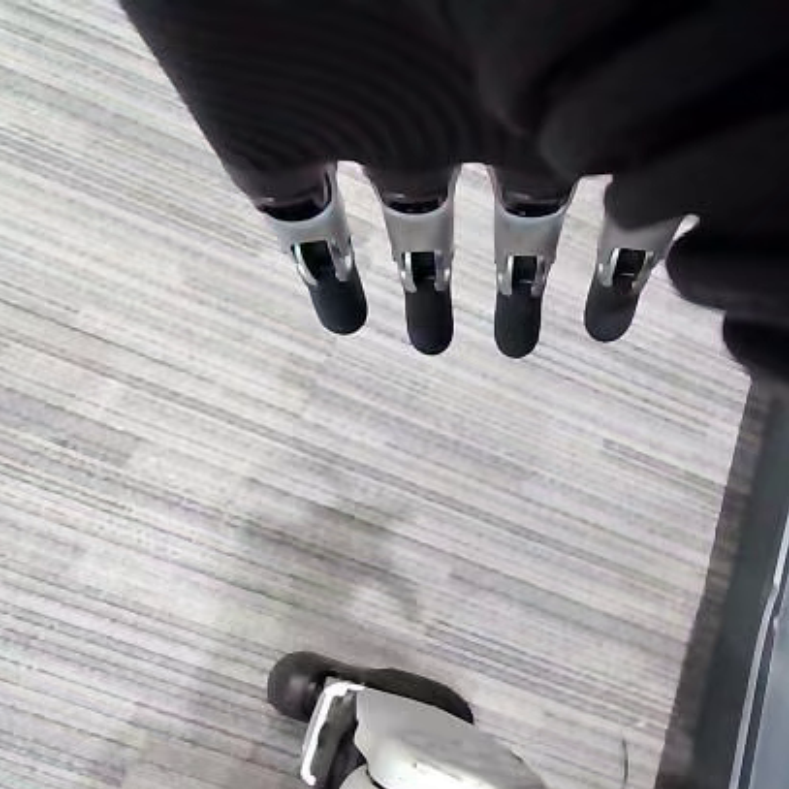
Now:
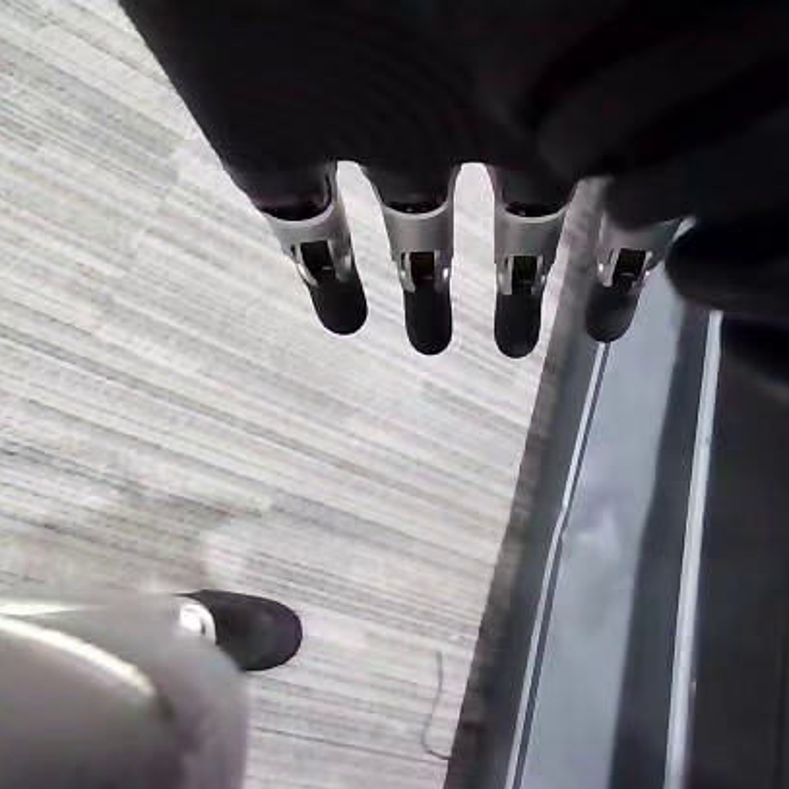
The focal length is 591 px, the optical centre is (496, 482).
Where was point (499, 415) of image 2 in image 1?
[690, 473]
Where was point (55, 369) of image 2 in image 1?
[269, 449]
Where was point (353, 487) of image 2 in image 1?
[530, 554]
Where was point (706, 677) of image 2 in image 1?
out of view
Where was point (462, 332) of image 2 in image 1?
[646, 382]
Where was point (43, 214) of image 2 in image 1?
[263, 312]
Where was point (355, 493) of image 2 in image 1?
[532, 560]
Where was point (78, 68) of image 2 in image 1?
hidden
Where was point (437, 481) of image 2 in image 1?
[619, 547]
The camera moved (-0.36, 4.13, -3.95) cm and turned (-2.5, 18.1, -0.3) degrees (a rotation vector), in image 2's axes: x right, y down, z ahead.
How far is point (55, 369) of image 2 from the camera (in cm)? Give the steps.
In image 1: (269, 449)
Lens distortion: small
Corrected for the turn = (269, 449) rotated by (2.5, -18.1, 0.3) degrees = (14, 411)
Parallax in y = 411 - 369 = 42 px
Pixels from centre = 411 - 482 = -71 px
Depth = (focal length * move down - pixels from centre * move ahead) / parallax = (591 * 4.13 - (-71) * (-3.95)) / 42 = (2440.83 - 280.45) / 42 = 2160.38 / 42 = 51.4 cm
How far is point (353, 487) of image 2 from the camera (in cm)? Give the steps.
In image 1: (530, 554)
Lens distortion: small
Corrected for the turn = (530, 554) rotated by (2.5, -18.1, 0.3) degrees = (340, 529)
Parallax in y = 529 - 487 = 42 px
Pixels from centre = 529 - 482 = 47 px
Depth = (focal length * move down - pixels from centre * move ahead) / parallax = (591 * 4.13 - 47 * (-3.95)) / 42 = (2440.83 - (-185.65)) / 42 = 2626.48 / 42 = 62.5 cm
